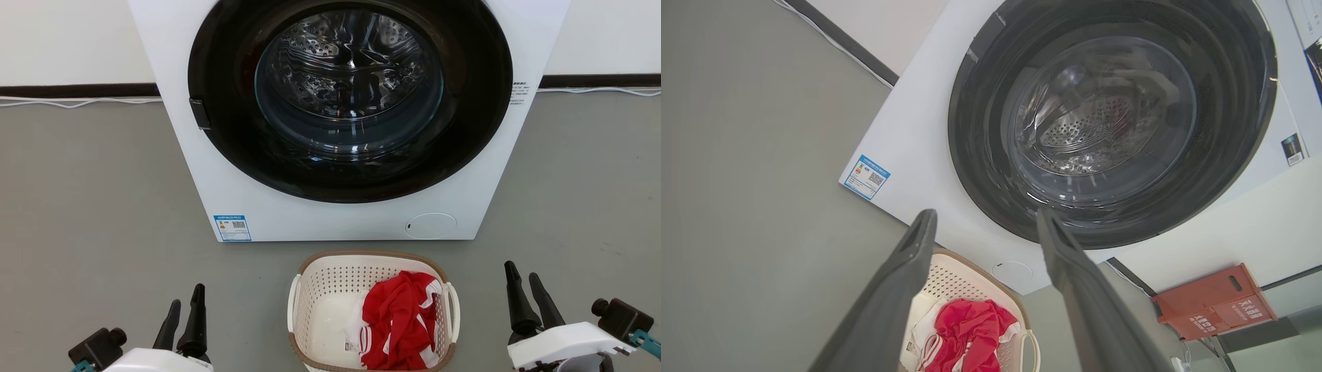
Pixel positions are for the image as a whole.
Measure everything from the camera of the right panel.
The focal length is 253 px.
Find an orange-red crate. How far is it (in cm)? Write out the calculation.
Location: (1213, 302)
Edges: (1162, 323), (1260, 290)
Size in pixels = sqrt((1260 - 1162)^2 + (323 - 290)^2) = 103 px
Physical size ≈ 48.1 cm
Distance = focal length * physical size / size in pixels = 253 * 48.1 / 103 = 118.1 cm
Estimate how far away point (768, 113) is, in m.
0.576
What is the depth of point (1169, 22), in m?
0.304
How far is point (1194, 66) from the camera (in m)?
0.336
